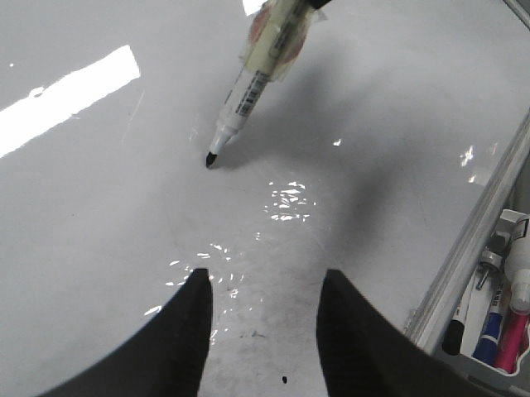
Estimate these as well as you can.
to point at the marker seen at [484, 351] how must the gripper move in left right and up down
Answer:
right by 20.7 centimeters, down by 21.1 centimeters
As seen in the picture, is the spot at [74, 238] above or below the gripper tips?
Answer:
above
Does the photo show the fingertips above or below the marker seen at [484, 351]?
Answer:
above
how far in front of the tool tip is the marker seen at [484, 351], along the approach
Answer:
20.4 centimeters
